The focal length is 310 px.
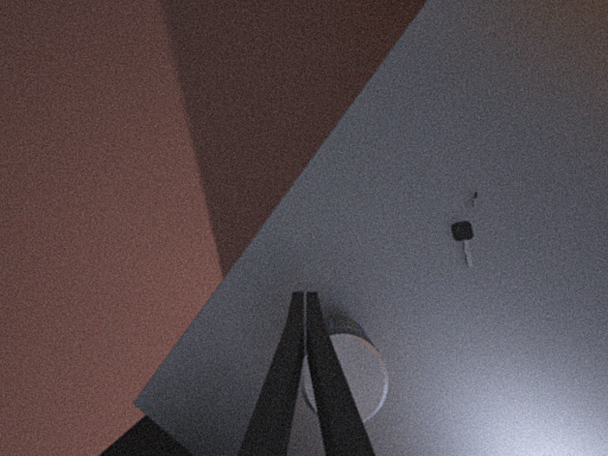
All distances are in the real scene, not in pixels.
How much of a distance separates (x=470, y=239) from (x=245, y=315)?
285mm

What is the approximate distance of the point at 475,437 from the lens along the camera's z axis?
35.0cm

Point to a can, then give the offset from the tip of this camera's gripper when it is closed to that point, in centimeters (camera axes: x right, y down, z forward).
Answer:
(355,366), offset (4.2, 7.7, 11.4)

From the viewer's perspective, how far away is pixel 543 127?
38.7 cm

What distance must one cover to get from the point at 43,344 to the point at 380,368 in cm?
148.9

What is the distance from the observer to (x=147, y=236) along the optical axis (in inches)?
49.48

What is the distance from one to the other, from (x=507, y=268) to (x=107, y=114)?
1.527 m

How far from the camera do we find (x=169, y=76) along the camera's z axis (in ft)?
4.373

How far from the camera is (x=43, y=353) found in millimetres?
1223

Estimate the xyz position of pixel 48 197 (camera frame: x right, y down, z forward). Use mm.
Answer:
(-1054, -125, 1296)

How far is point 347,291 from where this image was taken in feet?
1.232

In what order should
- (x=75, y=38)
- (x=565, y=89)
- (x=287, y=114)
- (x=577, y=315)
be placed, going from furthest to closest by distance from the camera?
(x=75, y=38)
(x=287, y=114)
(x=565, y=89)
(x=577, y=315)

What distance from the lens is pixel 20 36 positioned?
139.0 centimetres

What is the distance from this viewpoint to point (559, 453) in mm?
345

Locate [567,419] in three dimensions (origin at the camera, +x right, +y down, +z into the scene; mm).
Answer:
(291, 212, 348)

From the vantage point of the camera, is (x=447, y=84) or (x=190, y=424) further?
(x=447, y=84)

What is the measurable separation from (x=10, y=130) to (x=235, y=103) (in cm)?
97.4

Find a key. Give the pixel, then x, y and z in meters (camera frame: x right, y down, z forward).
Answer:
(463, 236), at (0.189, 0.011, 0.373)

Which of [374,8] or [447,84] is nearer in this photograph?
[447,84]
